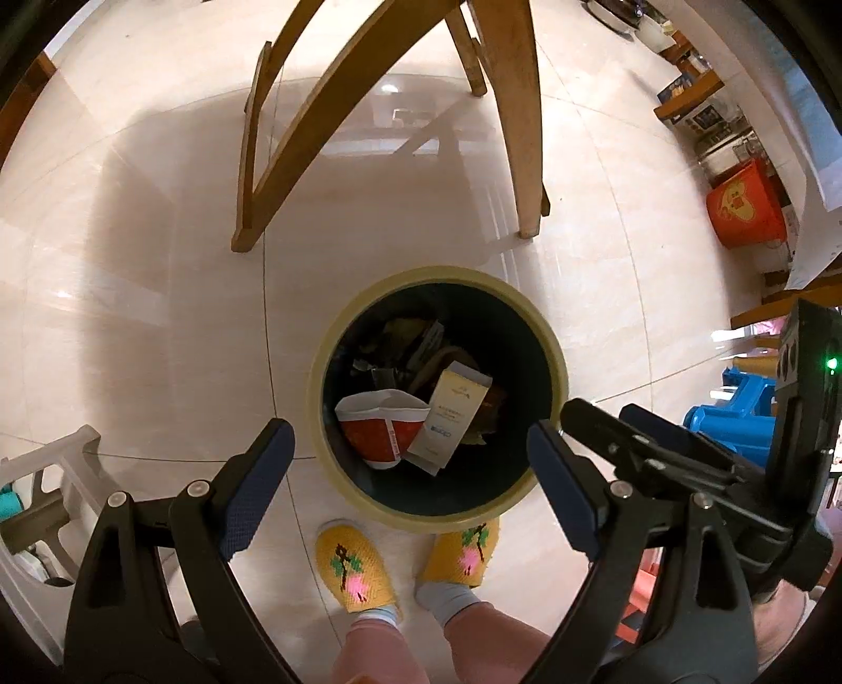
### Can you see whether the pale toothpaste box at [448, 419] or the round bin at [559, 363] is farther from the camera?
the pale toothpaste box

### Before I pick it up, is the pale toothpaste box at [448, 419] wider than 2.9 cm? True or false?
true

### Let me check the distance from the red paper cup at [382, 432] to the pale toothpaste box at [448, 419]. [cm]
7.5 cm

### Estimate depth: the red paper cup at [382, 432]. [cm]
34.7 cm

